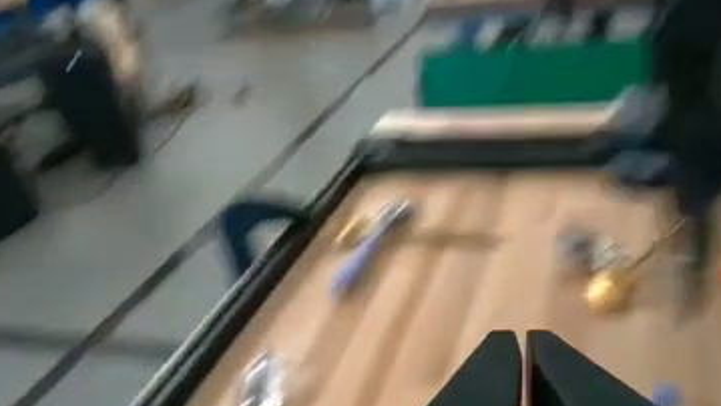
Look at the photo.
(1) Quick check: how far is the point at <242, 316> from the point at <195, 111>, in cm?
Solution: That's roughly 378.9 cm.
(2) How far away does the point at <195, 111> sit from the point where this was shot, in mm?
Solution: Looks like 4187 mm.
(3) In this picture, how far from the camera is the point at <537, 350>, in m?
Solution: Around 0.092 m.
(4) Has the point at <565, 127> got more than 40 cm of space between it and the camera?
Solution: Yes
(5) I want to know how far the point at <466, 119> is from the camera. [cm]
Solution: Maybe 84.2 cm.
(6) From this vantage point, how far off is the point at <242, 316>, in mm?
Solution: The camera is 556 mm from the point at <242, 316>.
